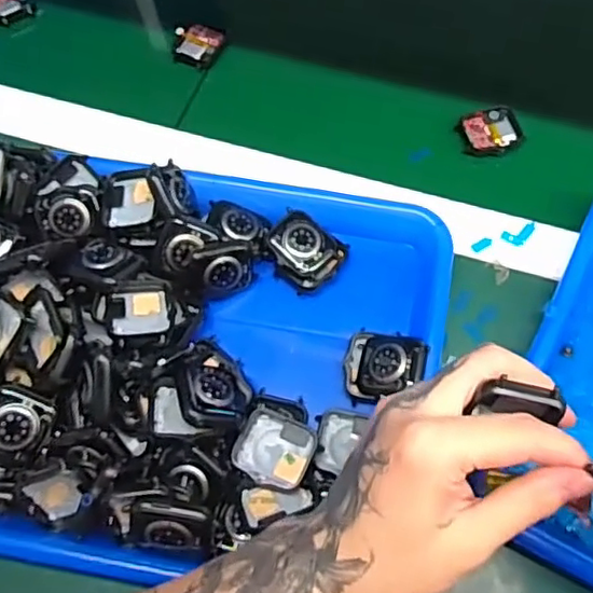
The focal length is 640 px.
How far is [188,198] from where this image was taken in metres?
0.43

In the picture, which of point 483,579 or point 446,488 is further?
point 483,579

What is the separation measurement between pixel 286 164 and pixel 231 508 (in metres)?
0.46

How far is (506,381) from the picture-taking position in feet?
0.85

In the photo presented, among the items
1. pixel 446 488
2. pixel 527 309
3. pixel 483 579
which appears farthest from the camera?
pixel 527 309

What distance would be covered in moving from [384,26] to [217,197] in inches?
13.62

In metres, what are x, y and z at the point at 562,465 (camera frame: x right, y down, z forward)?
(0.109, 0.069, 0.259)

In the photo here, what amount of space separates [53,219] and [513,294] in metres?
0.30

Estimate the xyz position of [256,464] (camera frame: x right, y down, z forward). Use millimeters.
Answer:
(-21, 94, 371)

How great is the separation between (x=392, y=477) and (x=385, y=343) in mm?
143

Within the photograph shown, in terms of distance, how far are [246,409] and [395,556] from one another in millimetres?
140

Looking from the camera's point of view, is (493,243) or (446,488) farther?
(493,243)

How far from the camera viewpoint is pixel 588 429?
37.5 centimetres

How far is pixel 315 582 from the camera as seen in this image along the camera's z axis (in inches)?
10.74

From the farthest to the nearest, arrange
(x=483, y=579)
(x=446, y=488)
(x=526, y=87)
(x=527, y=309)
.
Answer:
(x=526, y=87), (x=527, y=309), (x=483, y=579), (x=446, y=488)

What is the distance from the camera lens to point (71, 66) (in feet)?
2.33

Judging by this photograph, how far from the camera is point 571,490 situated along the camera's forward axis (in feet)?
0.84

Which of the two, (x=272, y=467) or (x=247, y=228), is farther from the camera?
(x=247, y=228)

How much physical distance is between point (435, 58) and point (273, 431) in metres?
0.47

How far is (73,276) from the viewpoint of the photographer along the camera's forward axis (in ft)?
1.32

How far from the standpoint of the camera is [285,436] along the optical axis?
1.237 feet

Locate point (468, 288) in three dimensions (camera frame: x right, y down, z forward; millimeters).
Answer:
(117, -6, 426)

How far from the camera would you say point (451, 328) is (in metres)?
0.41
